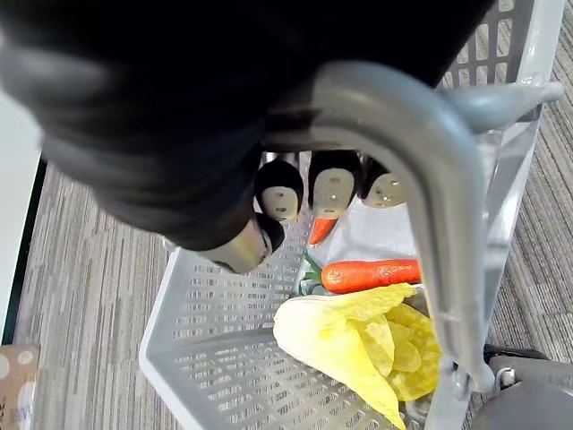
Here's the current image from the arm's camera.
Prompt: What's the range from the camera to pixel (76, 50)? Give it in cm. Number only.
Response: 3.7

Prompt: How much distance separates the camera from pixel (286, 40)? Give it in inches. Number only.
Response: 1.9

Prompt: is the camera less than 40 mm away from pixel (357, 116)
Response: no

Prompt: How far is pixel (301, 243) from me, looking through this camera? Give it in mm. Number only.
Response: 370

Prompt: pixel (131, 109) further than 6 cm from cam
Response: no

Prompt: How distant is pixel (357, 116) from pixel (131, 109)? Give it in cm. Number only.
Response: 4.0

